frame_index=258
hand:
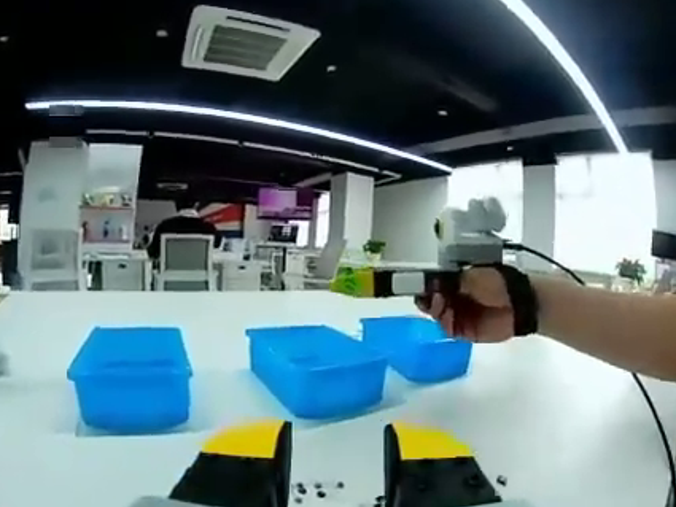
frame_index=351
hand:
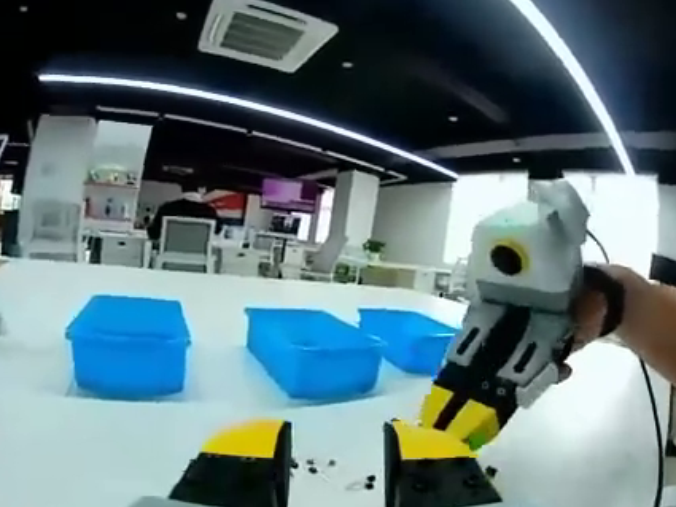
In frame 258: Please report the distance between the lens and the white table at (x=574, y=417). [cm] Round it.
Seen from the camera, the white table at (x=574, y=417) lies at a depth of 28 cm.
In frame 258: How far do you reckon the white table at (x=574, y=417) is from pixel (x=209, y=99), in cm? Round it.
Taking depth into account, the white table at (x=574, y=417) and pixel (x=209, y=99) are 394 cm apart.
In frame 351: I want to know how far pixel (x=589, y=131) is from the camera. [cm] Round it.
Pixel (x=589, y=131) appears at a camera distance of 292 cm.
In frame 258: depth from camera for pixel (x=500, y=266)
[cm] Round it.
The scene depth at pixel (x=500, y=266) is 31 cm.
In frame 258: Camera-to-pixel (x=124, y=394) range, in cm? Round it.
Along the camera's viewing axis, pixel (x=124, y=394) is 23 cm out.
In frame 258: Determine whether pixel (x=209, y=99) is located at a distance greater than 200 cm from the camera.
Yes.
